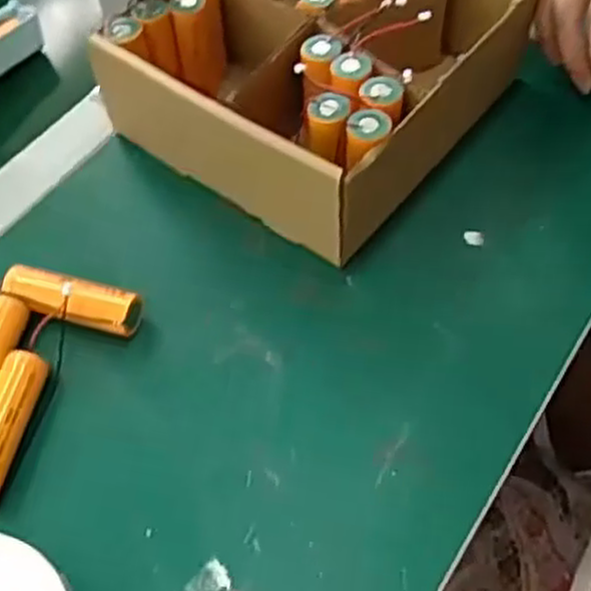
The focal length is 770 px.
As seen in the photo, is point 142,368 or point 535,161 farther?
point 535,161

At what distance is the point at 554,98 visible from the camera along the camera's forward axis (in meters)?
0.480

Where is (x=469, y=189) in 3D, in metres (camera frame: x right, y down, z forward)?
(0.101, -0.061, 0.448)

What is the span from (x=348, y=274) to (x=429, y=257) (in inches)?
1.79

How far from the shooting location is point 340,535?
34.2 cm

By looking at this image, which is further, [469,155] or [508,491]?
[508,491]

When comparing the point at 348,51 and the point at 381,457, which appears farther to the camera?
the point at 348,51

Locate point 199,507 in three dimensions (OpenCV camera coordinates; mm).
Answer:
(-43, 95, 350)

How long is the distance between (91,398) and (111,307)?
0.150ft

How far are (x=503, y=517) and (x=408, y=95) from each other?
22.36 inches

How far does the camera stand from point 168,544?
0.341 meters

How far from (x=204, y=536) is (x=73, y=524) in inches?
2.33

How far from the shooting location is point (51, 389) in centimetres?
38.4

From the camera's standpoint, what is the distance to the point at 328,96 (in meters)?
0.390

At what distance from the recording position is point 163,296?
41.1 centimetres

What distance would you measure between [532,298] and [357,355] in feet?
0.319

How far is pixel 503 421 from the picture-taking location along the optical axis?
1.197ft

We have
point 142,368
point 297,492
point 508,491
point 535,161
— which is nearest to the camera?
point 297,492

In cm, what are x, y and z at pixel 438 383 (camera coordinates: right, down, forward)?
(6.9, 4.2, 37.9)

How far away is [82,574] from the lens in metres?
0.332

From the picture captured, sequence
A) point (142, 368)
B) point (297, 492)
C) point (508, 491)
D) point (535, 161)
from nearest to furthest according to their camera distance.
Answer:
1. point (297, 492)
2. point (142, 368)
3. point (535, 161)
4. point (508, 491)

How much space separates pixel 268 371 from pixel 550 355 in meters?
0.138

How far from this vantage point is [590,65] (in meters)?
0.445
